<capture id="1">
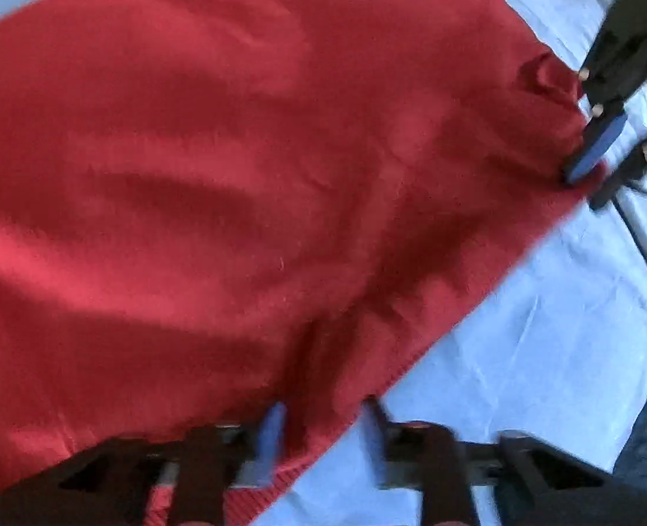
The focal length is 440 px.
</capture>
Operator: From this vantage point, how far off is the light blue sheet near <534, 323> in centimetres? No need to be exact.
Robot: ~24 centimeters
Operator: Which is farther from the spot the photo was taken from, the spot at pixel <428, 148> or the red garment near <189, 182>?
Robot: the spot at pixel <428, 148>
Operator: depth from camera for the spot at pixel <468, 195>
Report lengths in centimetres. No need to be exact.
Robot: ~24 centimeters
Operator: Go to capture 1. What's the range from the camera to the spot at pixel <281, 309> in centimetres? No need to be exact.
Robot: ~19 centimeters
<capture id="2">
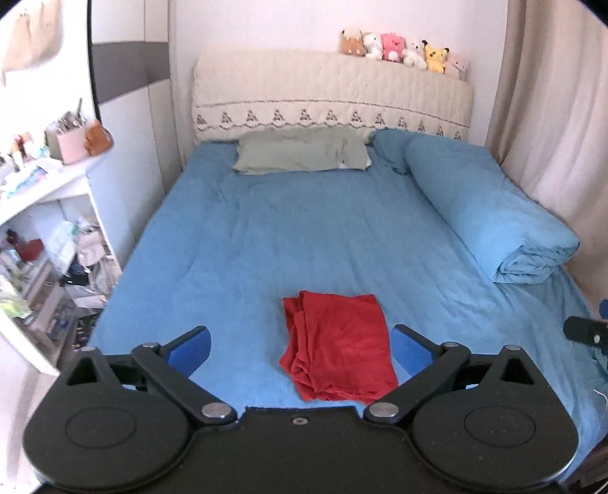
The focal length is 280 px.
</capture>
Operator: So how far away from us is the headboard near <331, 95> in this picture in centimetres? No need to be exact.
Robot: ~139 centimeters
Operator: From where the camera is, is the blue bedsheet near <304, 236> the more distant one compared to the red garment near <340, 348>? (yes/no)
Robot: yes
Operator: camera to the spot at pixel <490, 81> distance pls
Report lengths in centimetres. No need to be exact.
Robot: ~121 centimeters
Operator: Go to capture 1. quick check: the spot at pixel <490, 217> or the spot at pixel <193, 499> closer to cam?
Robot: the spot at pixel <193, 499>
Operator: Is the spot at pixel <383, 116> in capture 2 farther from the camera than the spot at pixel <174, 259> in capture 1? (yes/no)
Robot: yes
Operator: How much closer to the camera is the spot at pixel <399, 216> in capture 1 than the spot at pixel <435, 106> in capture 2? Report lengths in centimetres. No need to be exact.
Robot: 125 centimeters
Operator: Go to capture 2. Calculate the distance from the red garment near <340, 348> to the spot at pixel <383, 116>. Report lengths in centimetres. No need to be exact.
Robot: ~145 centimeters
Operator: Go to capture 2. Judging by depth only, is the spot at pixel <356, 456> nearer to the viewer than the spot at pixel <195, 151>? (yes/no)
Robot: yes
